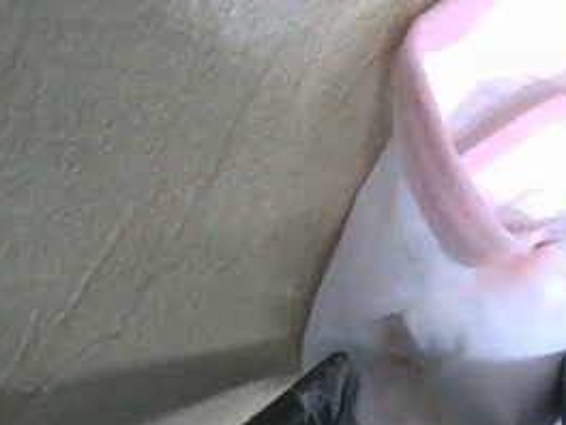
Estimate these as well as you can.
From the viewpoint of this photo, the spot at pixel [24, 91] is 11 centimetres away.
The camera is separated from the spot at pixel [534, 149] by 15 centimetres.
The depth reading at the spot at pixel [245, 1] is 12 centimetres.
